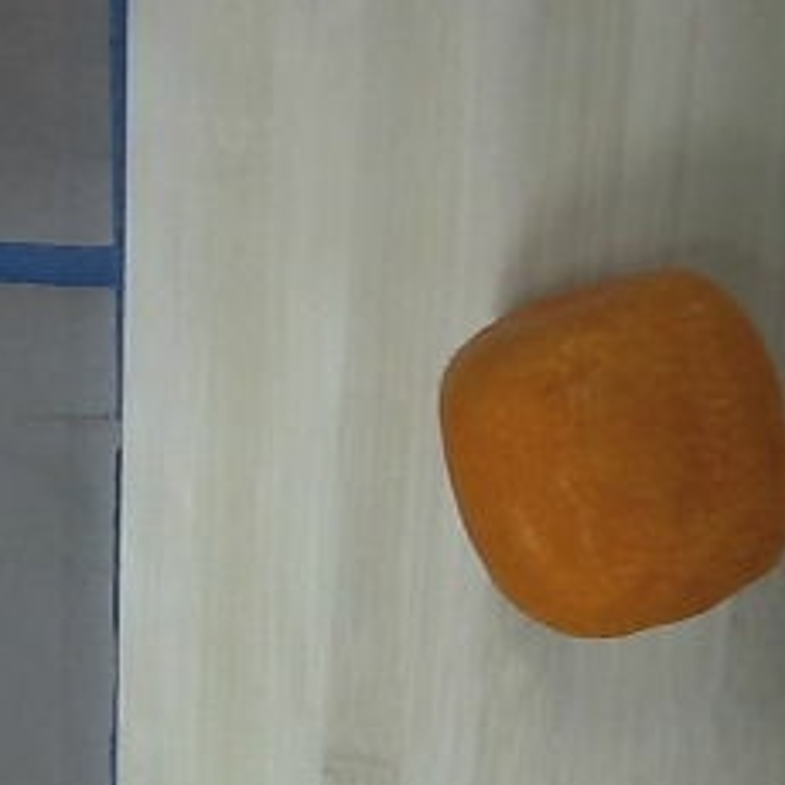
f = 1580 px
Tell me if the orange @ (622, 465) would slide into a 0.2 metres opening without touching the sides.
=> Yep
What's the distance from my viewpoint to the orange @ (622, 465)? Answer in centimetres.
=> 30.0 centimetres
